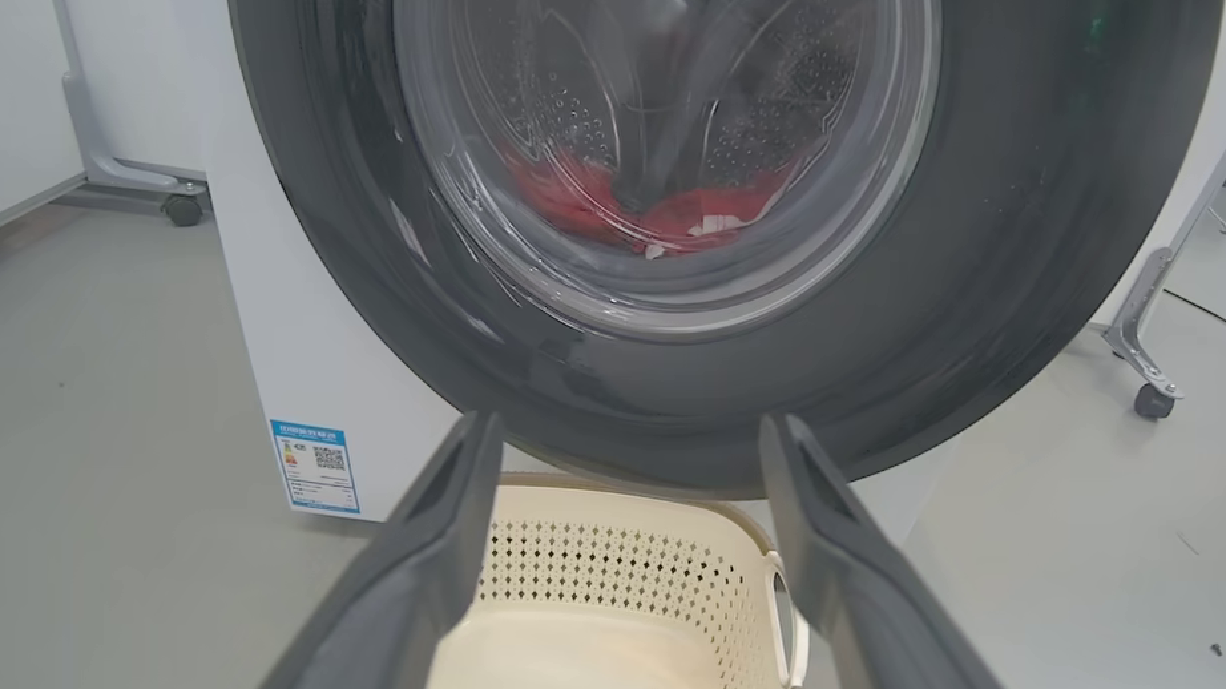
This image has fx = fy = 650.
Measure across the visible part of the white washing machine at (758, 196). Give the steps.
Actual size ≈ 50.5 cm
Edges: (213, 196), (1165, 196)
Size in pixels = 1165 - 213 = 952 px
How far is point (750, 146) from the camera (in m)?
0.417
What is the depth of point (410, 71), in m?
0.383
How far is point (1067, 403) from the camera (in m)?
1.002
